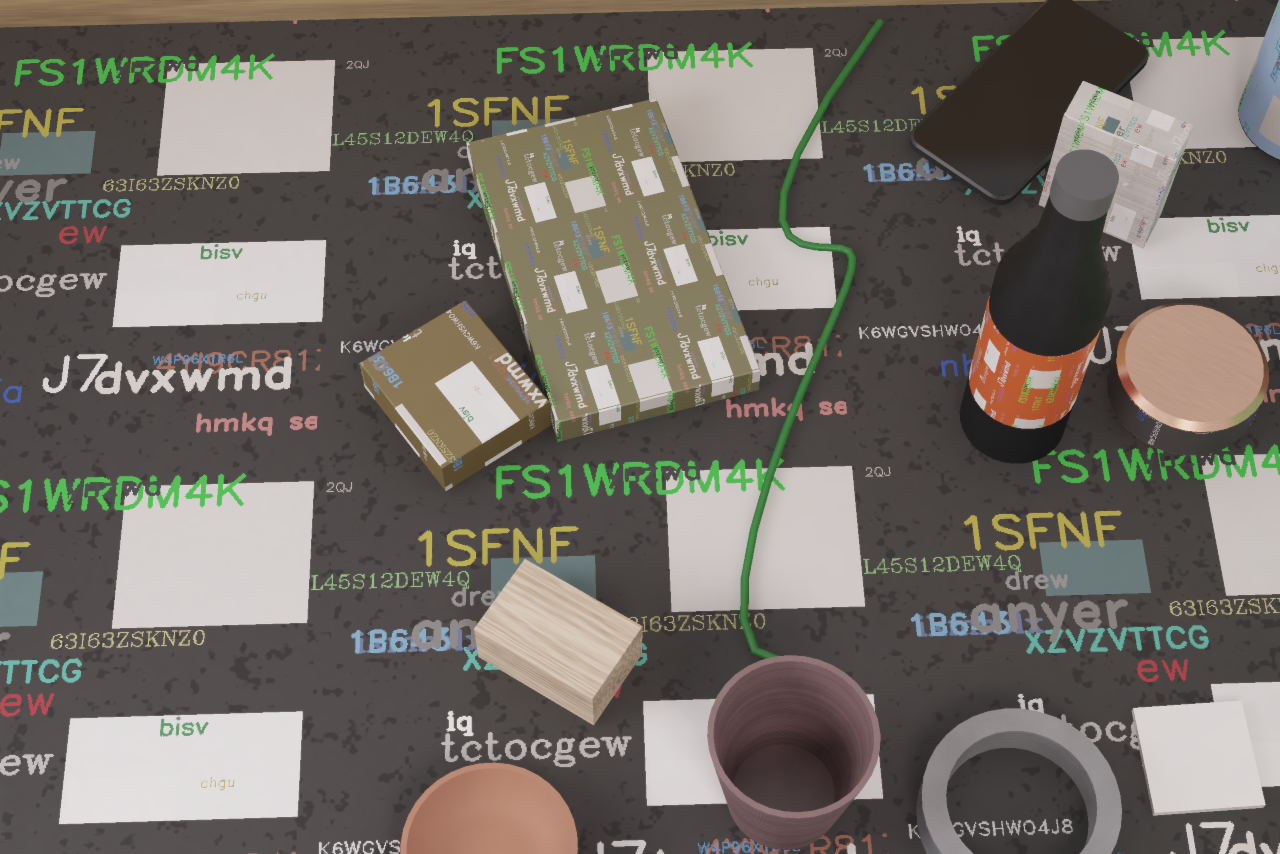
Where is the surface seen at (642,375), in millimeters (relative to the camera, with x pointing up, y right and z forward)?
(29, 1, 1191)

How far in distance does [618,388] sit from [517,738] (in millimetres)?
208

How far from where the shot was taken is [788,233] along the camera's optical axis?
1262 millimetres

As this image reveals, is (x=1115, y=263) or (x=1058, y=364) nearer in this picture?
(x=1058, y=364)

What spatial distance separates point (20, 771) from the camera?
3.602 feet

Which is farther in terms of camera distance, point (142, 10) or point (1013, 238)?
point (142, 10)

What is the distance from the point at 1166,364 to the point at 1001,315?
146mm

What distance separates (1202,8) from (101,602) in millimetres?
776

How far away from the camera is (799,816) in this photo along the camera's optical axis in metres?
1.00

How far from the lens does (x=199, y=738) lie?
3.632 ft

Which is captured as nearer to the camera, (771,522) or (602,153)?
(771,522)

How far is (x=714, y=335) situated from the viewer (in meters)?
1.20

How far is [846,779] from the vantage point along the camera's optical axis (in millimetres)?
1065

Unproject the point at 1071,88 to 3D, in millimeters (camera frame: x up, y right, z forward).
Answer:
(210, 268, 1312)

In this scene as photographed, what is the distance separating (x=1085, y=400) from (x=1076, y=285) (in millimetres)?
173

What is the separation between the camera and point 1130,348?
3.890 ft

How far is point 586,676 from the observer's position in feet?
3.56
